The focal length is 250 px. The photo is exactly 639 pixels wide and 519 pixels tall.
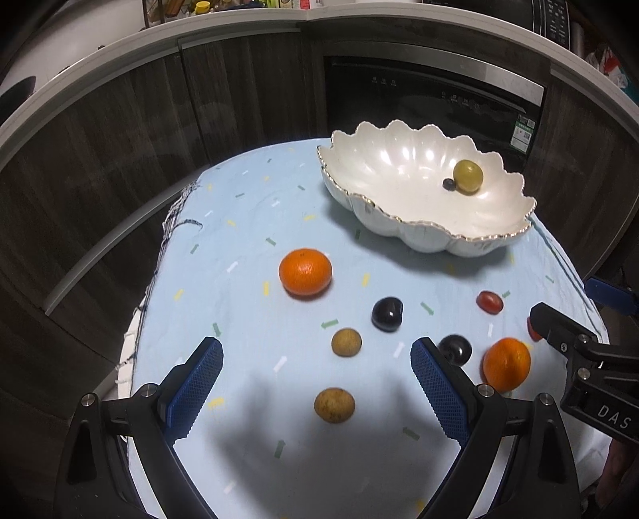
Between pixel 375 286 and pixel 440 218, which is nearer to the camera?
pixel 375 286

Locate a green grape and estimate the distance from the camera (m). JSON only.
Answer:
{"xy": [468, 176], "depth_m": 0.279}

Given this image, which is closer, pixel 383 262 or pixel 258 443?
pixel 258 443

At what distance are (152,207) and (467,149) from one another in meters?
0.65

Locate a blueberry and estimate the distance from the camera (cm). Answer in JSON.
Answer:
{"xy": [449, 184], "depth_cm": 30.3}

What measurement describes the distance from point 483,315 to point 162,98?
0.65 meters

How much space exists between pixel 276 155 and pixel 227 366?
14.70 inches

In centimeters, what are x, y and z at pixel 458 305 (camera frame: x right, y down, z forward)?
(13.8, 3.1, 20.7)

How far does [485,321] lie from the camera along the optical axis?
192 millimetres

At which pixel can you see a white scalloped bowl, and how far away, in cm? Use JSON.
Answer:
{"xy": [383, 191], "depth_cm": 31.5}

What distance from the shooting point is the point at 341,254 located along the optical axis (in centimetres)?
25.7

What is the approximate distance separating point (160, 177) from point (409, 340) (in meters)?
0.57

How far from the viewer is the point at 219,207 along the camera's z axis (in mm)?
322

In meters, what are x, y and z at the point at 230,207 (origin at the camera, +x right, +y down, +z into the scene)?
(-0.118, -0.092, 0.320)

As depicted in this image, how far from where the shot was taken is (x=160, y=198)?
478 mm

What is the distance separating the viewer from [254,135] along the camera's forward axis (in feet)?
1.90

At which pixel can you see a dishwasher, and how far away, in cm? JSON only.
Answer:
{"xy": [431, 100], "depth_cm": 42.5}

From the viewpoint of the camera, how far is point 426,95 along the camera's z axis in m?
0.42

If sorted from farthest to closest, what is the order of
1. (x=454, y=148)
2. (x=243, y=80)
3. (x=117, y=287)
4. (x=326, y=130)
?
1. (x=326, y=130)
2. (x=117, y=287)
3. (x=243, y=80)
4. (x=454, y=148)

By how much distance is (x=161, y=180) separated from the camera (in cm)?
45.6

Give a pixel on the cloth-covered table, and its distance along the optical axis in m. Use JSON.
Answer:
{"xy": [248, 215], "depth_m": 0.306}

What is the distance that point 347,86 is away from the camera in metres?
0.54
